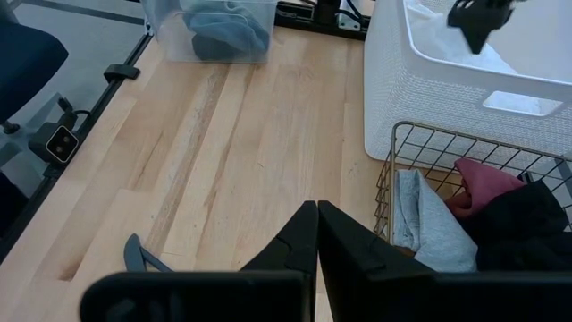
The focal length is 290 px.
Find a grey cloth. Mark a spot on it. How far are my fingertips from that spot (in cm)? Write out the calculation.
Where the fingertips would meet: at (314, 211), depth ≈ 10.9 cm
Grey cloth: at (430, 233), depth ≈ 36.7 cm
Ahead = object depth - fingertip depth = 36.7 - 10.9 = 25.8 cm
Right of the fingertips ≈ 17.4 cm
Down from the fingertips ≈ 7.1 cm
Straight-line distance = √(ahead² + right² + down²) = √(25.8² + 17.4² + 7.1²) = 31.9 cm
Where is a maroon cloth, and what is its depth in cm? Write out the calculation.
Pixel: (487, 182)
Edges: (465, 158), (489, 201)
Span in pixels = √((489 - 465)² + (201 - 158)²) = 49 px
Physical span ≈ 6.2 cm
Distance from the camera = focal length · physical span / span in pixels = 290 · 6.2 / 49 = 36.7 cm
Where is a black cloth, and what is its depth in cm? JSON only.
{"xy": [515, 229], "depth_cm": 33.6}
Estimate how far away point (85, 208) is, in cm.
40.8
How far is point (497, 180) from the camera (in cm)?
37.4
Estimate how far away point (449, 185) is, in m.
0.462
